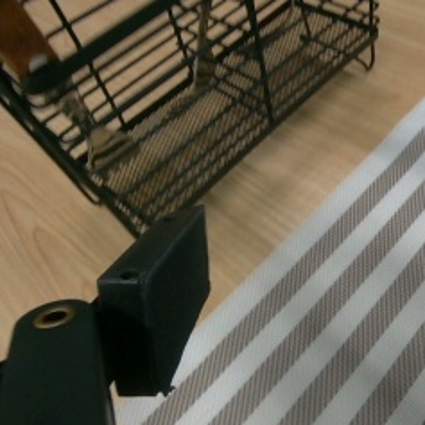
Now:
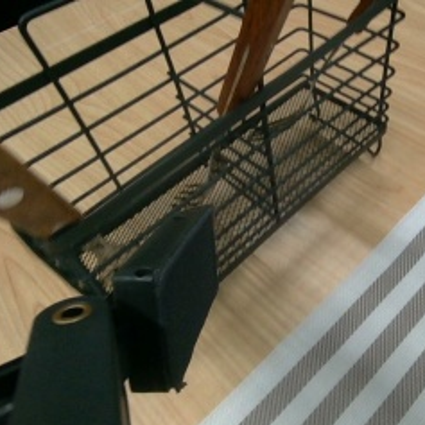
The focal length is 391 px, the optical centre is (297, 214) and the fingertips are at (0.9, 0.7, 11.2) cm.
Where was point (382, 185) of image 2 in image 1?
[377, 95]
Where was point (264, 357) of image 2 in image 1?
[266, 256]
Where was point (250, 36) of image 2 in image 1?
out of view
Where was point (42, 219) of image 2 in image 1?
[15, 40]
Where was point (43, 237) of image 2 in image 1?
[21, 72]
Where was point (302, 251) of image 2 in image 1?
[299, 160]
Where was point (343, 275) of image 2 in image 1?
[342, 177]
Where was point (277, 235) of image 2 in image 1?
[270, 146]
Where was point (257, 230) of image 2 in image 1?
[250, 139]
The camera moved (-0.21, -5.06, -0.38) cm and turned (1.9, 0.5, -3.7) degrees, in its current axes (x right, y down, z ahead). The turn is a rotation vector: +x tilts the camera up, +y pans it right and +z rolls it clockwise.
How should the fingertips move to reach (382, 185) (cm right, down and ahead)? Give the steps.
In image 1: (377, 95)
Lens distortion: small
Without the rotation = (377, 95) rotated by (-1.9, -0.5, 3.7) degrees = (380, 114)
Shift in y = 114 − 185 = -71 px
Pixels from centre = 114 − 214 = -100 px
Depth = (focal length × move down − pixels from centre × move ahead) ÷ shift = (391 × (-5.06) − (-100) × (-0.38)) ÷ (-71) = (-1978.46 − 38) ÷ (-71) = -2016.46 ÷ (-71) = 28.4 cm
Right of the camera = (x − centre x) × depth ÷ focal length = (382 − 297) × 28.4 ÷ 391 = 6.2 cm
Down from the camera = (y − centre y) × depth ÷ focal length = (185 − 214) × 28.4 ÷ 391 = -2.1 cm
From the fingertips = (right, down, depth) − fingertips = (6.2, -2.1, 28.4) − (0.9, 0.7, 11.2) = (5.3, -2.8, 17.2) cm
Between the fingers? no
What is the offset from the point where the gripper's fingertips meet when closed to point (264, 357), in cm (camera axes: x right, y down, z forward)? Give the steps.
In image 1: (266, 256)
Lens distortion: small
Without the rotation = (266, 256) rotated by (-1.9, -0.5, 3.7) degrees = (259, 267)
Shift in y = 267 − 357 = -90 px
Pixels from centre = 267 − 214 = 53 px
Depth = (focal length × move down − pixels from centre × move ahead) ÷ shift = (391 × (-5.06) − 53 × (-0.38)) ÷ (-90) = (-1978.46 − (-20.14)) ÷ (-90) = -1958.32 ÷ (-90) = 21.8 cm
Right of the camera = (x − centre x) × depth ÷ focal length = (264 − 297) × 21.8 ÷ 391 = -1.8 cm
Down from the camera = (y − centre y) × depth ÷ focal length = (357 − 214) × 21.8 ÷ 391 = 8.0 cm
From the fingertips = (right, down, depth) − fingertips = (-1.8, 8.0, 21.8) − (0.9, 0.7, 11.2) = (-2.7, 7.3, 10.6) cm
Between the fingers? no
